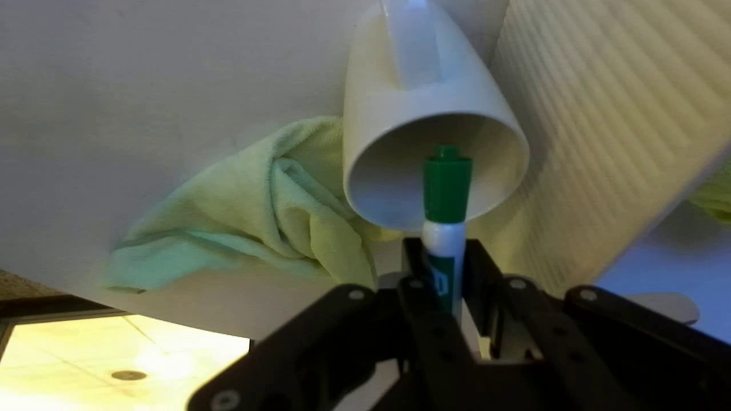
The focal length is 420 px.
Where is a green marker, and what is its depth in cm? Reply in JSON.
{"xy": [448, 167], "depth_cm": 14.6}
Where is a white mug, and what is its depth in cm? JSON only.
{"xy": [425, 100], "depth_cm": 15.7}
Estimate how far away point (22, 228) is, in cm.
35.7
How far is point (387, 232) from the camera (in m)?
0.35
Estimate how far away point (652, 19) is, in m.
0.12
